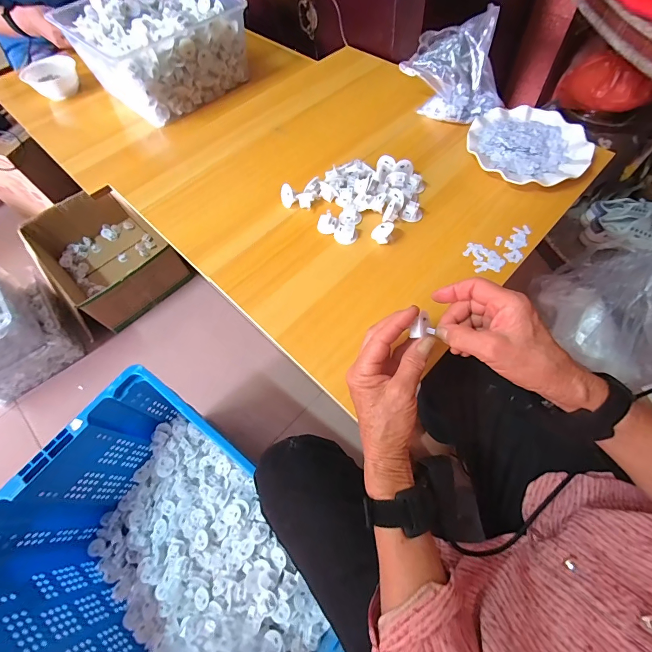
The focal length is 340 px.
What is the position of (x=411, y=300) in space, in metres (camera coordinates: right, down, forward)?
(0.112, -0.034, 0.435)

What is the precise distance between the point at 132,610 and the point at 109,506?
0.690 ft

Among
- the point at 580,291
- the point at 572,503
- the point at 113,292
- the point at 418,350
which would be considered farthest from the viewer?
the point at 113,292

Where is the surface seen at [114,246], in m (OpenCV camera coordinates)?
(-0.738, -0.287, 1.234)

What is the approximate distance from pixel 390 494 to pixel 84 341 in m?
1.067

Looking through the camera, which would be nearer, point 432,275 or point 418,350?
point 418,350

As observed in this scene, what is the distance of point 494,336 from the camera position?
0.958ft

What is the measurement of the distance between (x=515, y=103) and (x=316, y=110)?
81.1 cm

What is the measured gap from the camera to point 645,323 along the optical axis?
0.768 meters

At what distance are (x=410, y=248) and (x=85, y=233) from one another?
4.045 feet

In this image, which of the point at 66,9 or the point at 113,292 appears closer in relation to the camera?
the point at 66,9

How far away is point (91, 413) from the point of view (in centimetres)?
65.3

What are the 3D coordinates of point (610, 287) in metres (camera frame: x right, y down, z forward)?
(0.735, -0.101, 0.838)

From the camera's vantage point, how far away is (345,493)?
44.5 cm

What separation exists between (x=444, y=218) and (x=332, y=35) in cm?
63.5

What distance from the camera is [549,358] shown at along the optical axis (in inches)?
10.95

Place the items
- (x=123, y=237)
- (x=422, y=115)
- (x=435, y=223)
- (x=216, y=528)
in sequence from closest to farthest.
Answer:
(x=435, y=223) → (x=422, y=115) → (x=216, y=528) → (x=123, y=237)

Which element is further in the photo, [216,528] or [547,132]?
[216,528]

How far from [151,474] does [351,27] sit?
111.4 cm

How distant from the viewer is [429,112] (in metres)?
0.584

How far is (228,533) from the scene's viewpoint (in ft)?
2.242

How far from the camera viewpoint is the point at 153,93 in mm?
660

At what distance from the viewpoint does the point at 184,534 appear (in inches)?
28.05
